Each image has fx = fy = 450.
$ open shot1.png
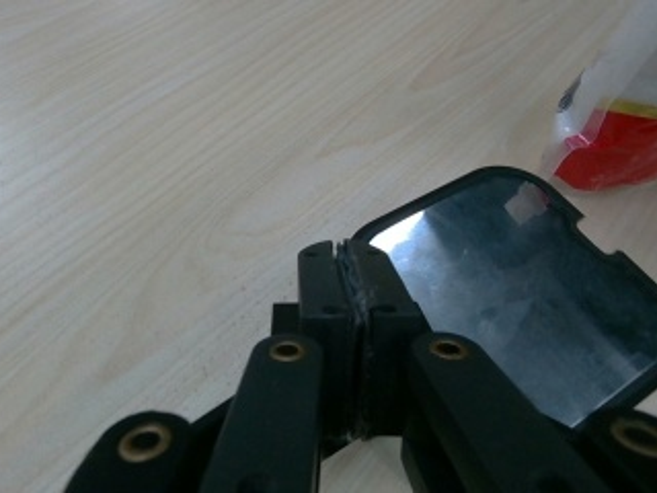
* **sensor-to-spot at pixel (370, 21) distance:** 33 cm.
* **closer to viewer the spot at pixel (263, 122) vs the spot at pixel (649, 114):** The spot at pixel (649, 114).
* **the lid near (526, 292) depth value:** 22 cm.
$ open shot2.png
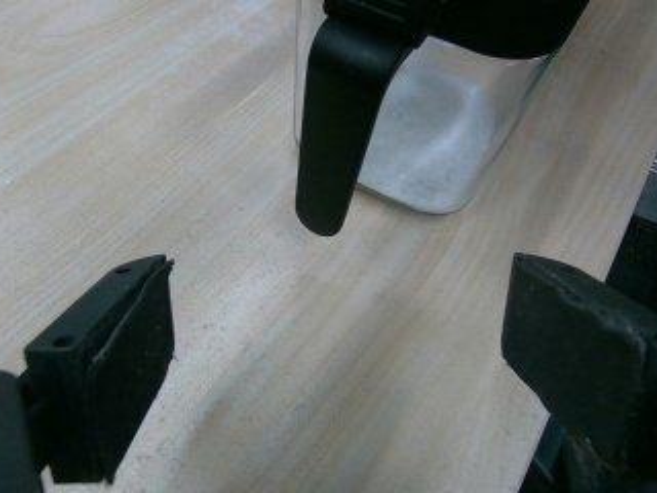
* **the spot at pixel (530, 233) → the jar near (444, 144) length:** 5 cm.
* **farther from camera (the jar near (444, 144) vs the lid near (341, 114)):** The jar.
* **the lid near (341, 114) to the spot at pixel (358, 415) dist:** 8 cm.
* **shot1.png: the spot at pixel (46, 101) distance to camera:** 26 cm.
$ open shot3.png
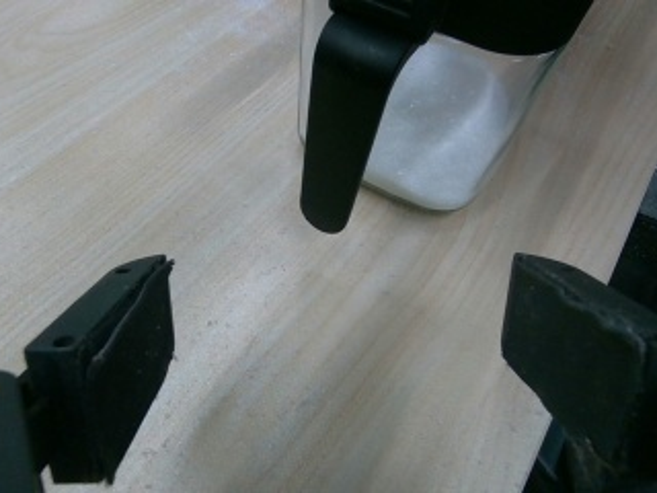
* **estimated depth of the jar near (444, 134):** 14 cm.
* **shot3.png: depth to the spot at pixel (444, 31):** 10 cm.
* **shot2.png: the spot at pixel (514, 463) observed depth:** 12 cm.
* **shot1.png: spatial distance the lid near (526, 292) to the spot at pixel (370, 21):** 22 cm.
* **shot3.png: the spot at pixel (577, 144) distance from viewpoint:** 19 cm.
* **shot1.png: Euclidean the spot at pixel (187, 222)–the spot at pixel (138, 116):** 9 cm.
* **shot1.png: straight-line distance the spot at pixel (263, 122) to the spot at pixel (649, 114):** 19 cm.
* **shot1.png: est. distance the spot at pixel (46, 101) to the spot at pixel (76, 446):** 21 cm.
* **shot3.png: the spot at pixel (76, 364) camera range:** 6 cm.
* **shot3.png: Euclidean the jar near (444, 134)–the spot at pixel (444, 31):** 4 cm.
